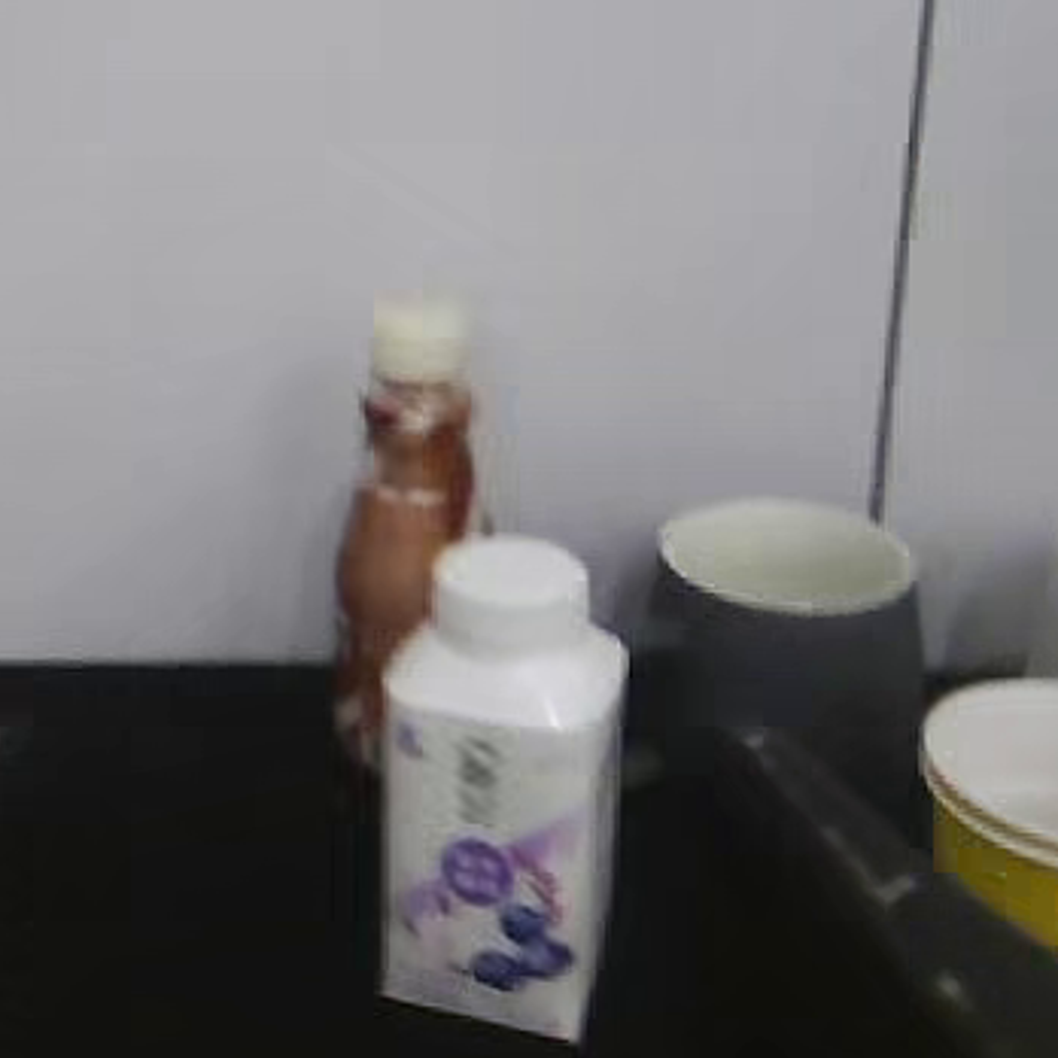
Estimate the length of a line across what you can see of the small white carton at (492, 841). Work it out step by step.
Real size ≈ 13.1 cm
Endpoints: (480, 1023), (514, 537)
Apparent size = √((514 - 480)² + (1023 - 537)²) = 487 px
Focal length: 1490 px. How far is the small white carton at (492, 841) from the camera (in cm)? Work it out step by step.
Distance = focal length · real size / apparent size = 1490 · 13.1 / 487 = 40.1 cm
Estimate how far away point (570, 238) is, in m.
0.57
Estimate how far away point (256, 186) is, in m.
0.56
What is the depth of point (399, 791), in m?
0.40
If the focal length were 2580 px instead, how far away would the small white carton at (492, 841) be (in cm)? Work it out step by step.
Distance = focal length · real size / apparent size = 2580 · 13.1 / 487 = 69.4 cm
